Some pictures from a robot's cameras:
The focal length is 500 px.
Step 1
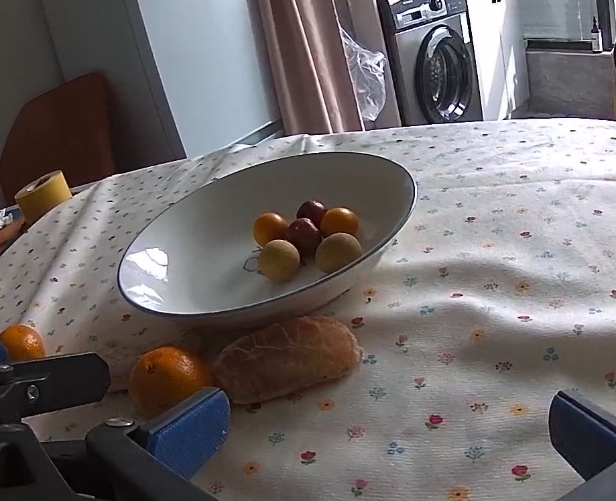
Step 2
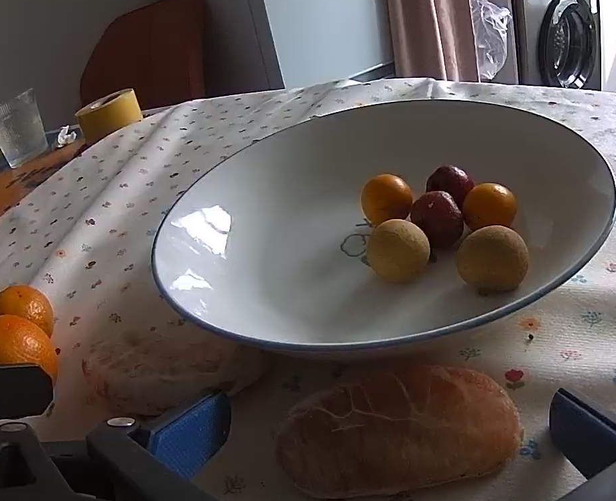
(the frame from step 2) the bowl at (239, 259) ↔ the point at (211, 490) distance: 116 mm
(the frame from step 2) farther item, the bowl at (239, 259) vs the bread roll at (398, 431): the bowl
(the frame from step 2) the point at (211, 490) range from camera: 151 mm
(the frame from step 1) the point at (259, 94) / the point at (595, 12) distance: 2075 mm
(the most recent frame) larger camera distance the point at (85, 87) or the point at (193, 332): the point at (85, 87)
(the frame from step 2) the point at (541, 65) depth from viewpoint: 1487 mm
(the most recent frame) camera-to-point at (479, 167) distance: 254 mm
